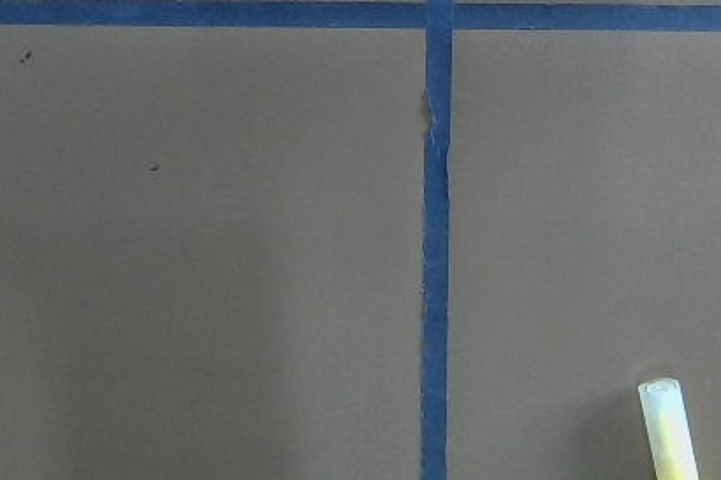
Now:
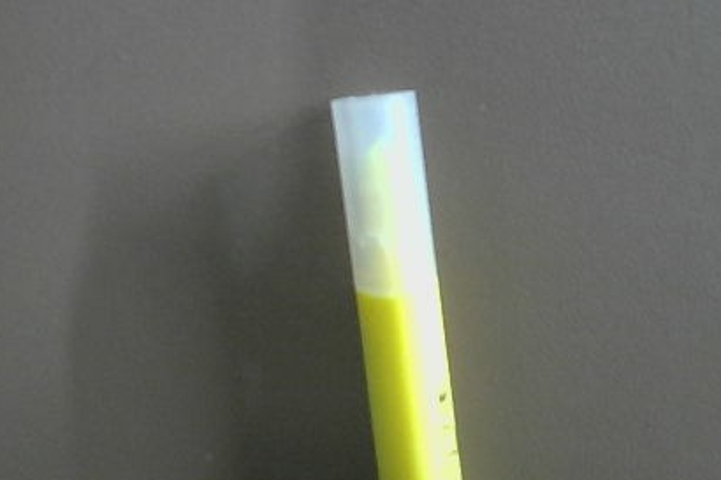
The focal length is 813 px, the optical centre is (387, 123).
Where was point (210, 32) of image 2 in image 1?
[571, 358]
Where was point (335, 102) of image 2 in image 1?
[639, 387]
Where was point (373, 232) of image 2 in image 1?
[667, 454]
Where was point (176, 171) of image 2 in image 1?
[560, 426]
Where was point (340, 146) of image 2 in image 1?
[644, 412]
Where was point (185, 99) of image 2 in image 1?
[561, 391]
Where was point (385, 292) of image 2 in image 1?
out of view
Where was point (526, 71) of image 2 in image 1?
out of view
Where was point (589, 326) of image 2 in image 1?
out of view
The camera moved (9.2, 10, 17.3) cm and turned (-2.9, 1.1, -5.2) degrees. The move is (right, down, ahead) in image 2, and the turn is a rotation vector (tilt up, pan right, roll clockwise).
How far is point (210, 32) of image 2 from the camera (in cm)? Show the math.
In image 1: (571, 358)
Lens distortion: small
With the camera's turn undone = (571, 358) rotated by (2.9, -1.1, 5.2) degrees = (533, 328)
Disparity in x = 533 − 210 = 323 px
Pixels from centre = 533 − 387 = 146 px
Depth = (focal length × move right − pixels from centre × move ahead) / disparity = (813 × 9.2 − 146 × 17.3) / 323 = (7479.6 − 2525.8) / 323 = 4953.8 / 323 = 15.3 cm
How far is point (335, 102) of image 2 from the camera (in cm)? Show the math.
In image 1: (639, 387)
Lens distortion: small
With the camera's turn undone = (639, 387) rotated by (2.9, -1.1, 5.2) degrees = (596, 361)
Disparity in x = 596 − 335 = 261 px
Pixels from centre = 596 − 387 = 209 px
Depth = (focal length × move right − pixels from centre × move ahead) / disparity = (813 × 9.2 − 209 × 17.3) / 261 = (7479.6 − 3615.7) / 261 = 3863.9 / 261 = 14.8 cm
